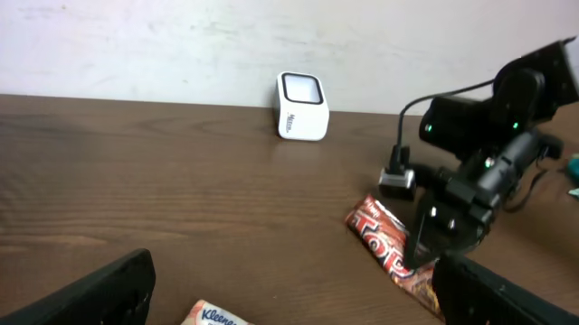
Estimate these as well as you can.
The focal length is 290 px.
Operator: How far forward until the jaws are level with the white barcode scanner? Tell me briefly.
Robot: 415 mm.
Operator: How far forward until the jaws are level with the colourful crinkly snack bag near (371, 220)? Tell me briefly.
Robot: 207 mm.
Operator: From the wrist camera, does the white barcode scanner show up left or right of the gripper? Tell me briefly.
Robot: The white barcode scanner? right.
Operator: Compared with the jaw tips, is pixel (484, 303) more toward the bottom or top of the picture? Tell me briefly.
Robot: Pixel (484, 303) is nearer the bottom of the picture than the jaw tips.
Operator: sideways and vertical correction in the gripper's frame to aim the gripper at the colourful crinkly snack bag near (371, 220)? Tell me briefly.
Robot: The gripper should go 93 mm right and 138 mm down.
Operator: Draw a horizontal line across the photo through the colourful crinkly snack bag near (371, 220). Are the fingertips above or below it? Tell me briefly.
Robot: The fingertips appear below the colourful crinkly snack bag near (371, 220) in the photo.
